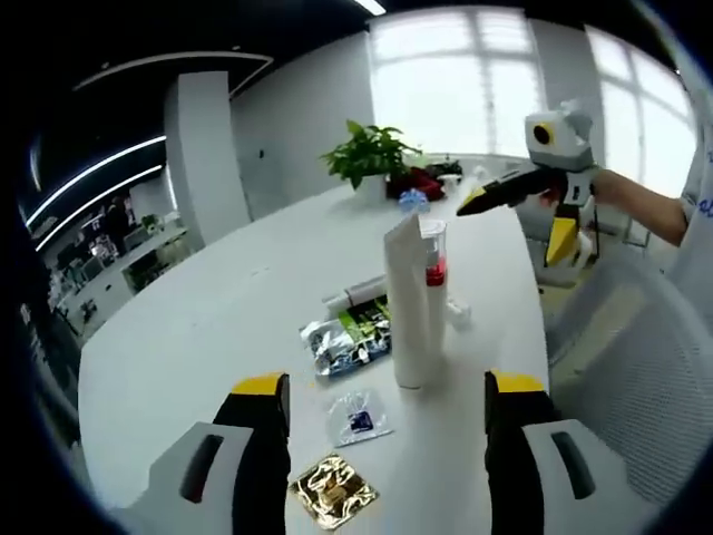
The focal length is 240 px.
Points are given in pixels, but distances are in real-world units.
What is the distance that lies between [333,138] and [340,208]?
1.73 meters

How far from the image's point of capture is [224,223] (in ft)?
7.42

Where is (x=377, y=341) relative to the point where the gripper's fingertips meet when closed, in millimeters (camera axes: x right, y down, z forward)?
(-1, 36, 177)

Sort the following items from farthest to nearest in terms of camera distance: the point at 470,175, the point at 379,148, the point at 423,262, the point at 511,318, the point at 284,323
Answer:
the point at 470,175
the point at 379,148
the point at 284,323
the point at 511,318
the point at 423,262

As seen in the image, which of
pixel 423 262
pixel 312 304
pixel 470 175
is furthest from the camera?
pixel 470 175

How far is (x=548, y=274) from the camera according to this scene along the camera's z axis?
3.534 feet

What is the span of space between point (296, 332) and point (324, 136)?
2.53 metres

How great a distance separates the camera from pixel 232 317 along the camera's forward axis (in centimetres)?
38.1

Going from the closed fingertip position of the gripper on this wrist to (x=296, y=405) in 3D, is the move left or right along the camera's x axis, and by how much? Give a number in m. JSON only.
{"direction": "left", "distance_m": 0.091}

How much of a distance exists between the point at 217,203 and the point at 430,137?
7.779ft

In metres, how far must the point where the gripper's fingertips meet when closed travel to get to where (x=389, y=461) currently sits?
0.13

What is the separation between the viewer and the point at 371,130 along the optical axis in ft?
2.98

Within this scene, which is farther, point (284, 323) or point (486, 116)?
point (486, 116)

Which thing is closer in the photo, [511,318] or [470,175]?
[511,318]

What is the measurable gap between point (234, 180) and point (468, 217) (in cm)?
269.8

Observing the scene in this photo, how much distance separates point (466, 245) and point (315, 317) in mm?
375

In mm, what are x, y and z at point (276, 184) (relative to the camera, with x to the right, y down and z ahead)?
(-1337, -1181, 2706)

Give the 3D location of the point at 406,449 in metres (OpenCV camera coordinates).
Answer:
(0.025, 0.162, 0.175)

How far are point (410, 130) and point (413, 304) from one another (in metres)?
2.31

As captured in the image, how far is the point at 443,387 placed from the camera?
0.762 feet

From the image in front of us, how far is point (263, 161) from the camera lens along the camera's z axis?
8.456ft

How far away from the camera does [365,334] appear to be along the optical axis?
0.31m

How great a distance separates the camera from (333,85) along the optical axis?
1.88 m

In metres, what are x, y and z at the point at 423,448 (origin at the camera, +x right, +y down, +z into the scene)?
(0.041, 0.161, 0.173)

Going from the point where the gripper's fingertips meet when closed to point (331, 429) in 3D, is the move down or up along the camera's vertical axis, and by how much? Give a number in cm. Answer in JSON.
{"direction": "down", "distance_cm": 10.7}

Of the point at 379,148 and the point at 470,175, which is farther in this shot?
the point at 470,175

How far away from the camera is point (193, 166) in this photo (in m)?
1.69
